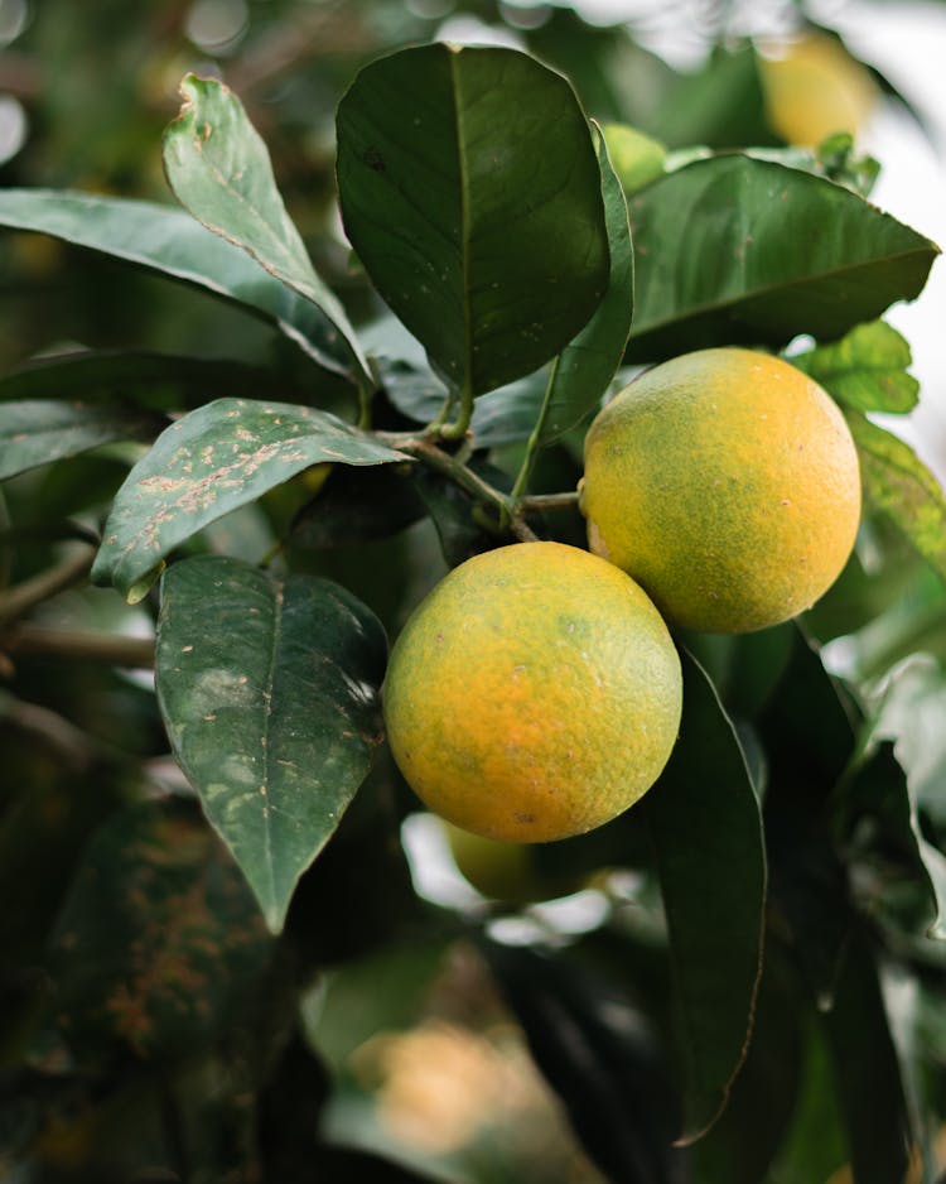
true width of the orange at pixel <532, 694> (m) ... 0.07
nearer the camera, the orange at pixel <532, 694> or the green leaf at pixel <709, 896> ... orange
